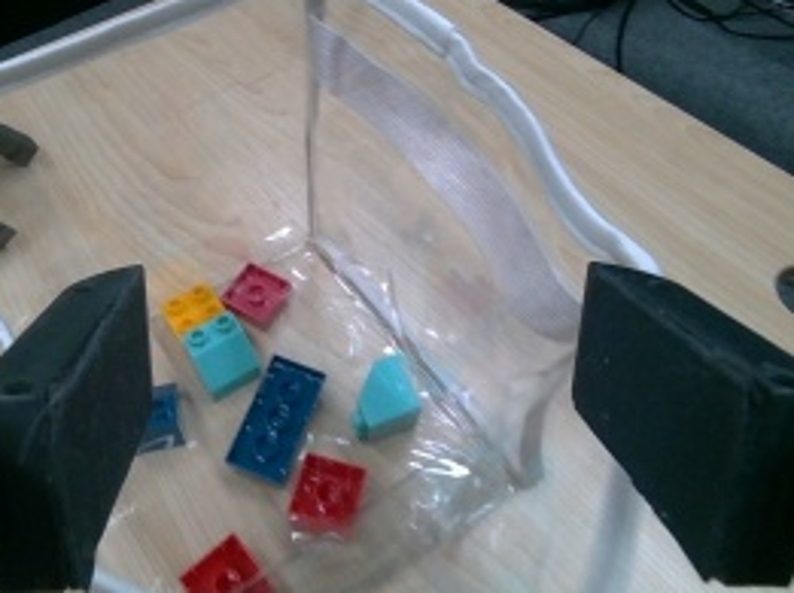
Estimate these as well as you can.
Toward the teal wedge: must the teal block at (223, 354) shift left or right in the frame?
right
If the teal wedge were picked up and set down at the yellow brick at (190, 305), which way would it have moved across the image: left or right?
left
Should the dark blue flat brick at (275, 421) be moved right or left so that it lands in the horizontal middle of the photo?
right
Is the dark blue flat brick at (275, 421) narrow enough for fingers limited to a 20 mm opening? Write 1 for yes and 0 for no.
0
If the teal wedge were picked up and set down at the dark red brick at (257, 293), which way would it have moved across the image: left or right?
left
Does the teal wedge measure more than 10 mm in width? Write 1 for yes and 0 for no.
1
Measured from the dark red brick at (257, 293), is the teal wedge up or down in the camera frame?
down
